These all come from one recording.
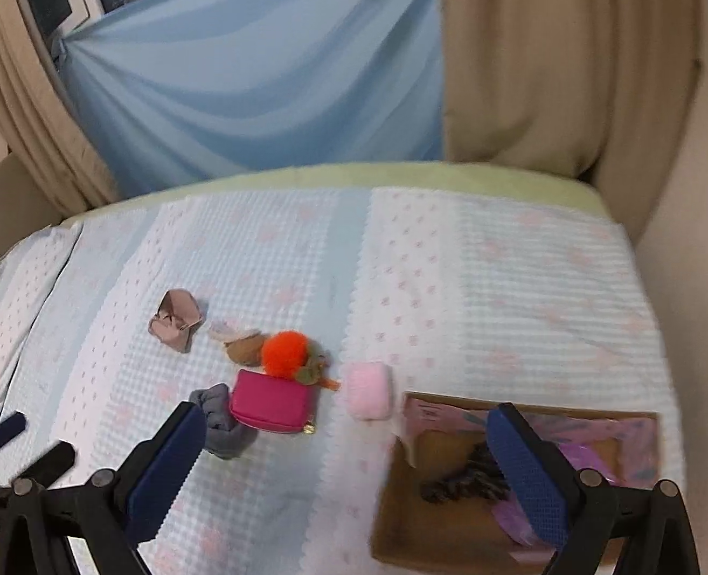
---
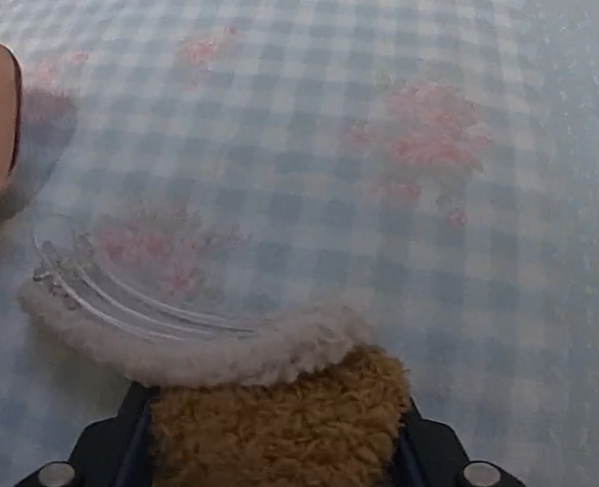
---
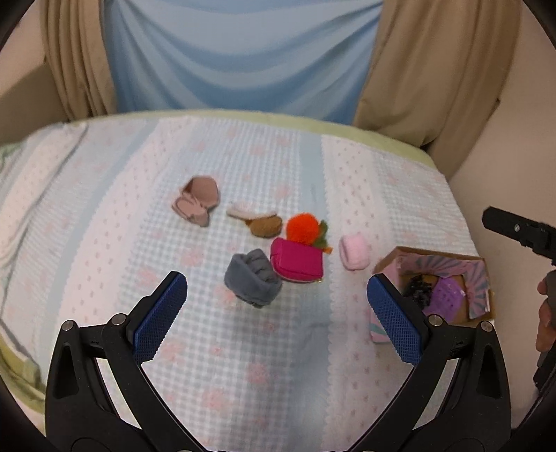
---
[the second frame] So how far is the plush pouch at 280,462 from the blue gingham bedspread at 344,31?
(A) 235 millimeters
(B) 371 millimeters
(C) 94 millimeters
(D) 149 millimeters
D
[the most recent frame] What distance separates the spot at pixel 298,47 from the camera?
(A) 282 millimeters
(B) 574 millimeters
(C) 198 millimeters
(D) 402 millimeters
B
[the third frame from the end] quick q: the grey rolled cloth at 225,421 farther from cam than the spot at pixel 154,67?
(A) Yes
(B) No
B
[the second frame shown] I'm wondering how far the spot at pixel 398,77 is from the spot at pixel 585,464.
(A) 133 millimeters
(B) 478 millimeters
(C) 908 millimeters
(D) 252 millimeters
A
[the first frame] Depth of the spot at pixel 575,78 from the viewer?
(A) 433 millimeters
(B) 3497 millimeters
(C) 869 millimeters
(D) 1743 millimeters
A
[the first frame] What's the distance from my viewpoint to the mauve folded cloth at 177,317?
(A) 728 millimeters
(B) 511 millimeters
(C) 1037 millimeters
B
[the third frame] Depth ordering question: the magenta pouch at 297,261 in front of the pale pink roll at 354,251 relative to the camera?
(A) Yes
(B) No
A
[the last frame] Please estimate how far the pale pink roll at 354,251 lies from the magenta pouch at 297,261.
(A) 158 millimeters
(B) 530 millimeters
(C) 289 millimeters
A
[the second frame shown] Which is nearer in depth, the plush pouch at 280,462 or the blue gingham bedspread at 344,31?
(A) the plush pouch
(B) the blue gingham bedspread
A
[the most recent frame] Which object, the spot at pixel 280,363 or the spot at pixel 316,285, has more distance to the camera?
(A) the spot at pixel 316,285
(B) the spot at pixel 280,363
A
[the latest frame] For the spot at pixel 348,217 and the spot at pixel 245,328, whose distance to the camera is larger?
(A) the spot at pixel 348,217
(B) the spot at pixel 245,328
A
